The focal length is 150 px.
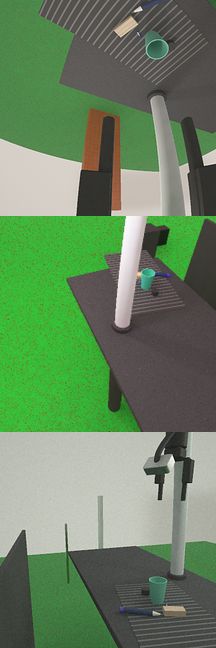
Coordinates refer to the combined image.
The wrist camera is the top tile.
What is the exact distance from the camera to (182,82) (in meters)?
0.573

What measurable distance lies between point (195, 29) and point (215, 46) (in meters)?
0.121

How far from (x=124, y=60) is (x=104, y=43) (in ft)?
0.324

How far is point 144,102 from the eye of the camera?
0.686m

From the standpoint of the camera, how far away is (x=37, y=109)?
2318 mm

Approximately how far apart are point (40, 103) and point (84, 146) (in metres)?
0.996

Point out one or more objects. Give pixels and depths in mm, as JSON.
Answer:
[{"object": "block", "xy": [126, 26], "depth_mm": 385}, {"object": "marker", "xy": [155, 1], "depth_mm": 315}, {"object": "cup", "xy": [156, 46], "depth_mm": 420}, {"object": "cylinder", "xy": [171, 45], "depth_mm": 415}]

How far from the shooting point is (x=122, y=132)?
2.763 metres

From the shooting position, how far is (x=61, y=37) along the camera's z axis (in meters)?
1.318

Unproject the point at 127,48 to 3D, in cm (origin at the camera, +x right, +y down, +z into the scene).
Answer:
(6.4, -20.1, 46.4)

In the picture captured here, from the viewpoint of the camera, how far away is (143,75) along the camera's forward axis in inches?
21.84

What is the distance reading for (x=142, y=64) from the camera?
51.4 centimetres

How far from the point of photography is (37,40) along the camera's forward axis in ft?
4.396

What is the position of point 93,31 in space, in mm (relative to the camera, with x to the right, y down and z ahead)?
(-50, -240, 422)

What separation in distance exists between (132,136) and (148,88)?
236.6 centimetres
